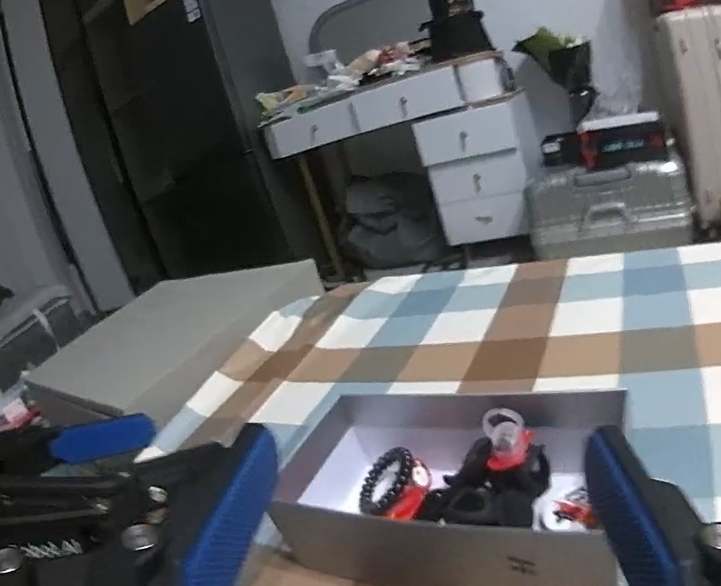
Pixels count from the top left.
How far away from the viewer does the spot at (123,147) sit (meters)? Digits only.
2.410

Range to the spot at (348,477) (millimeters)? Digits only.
328

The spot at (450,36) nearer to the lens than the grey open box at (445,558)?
Nope

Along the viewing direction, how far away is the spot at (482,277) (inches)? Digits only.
23.5

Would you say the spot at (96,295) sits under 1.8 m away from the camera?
Nope

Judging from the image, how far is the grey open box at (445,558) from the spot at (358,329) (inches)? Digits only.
15.0

